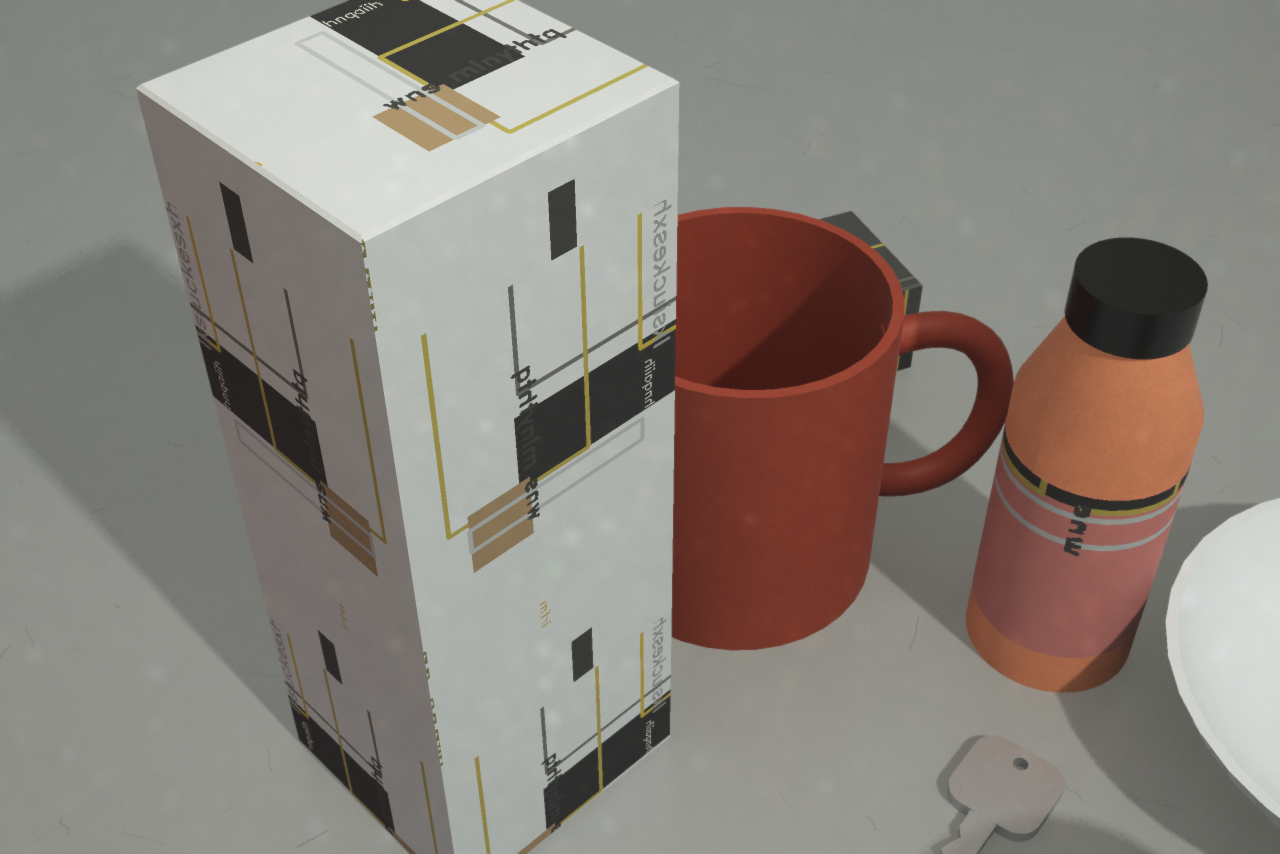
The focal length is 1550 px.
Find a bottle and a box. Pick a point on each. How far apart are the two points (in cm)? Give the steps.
Bottle: pixel (1090, 470), depth ≈ 37.0 cm
Box: pixel (444, 393), depth ≈ 27.7 cm
Offset in the image plane ≈ 14.4 cm
Depth offset = 37.0 - 27.7 = 9.3 cm
Distance = √(offset in the image plane² + depth offset²) = √(14.4² + 9.3²) = 17.1 cm
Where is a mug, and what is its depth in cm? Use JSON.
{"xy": [802, 447], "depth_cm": 38.6}
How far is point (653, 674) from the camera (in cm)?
38.8
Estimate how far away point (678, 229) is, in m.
0.430
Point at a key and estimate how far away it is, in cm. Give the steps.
Location: (1001, 794)
Edges: (949, 782), (1037, 832)
Apparent size = √((1037 - 949)² + (832 - 782)²) = 101 px
Real size ≈ 2.5 cm
Distance from the camera = focal length · real size / apparent size = 1550 · 2.5 / 101 = 38.4 cm
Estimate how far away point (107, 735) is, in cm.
41.5
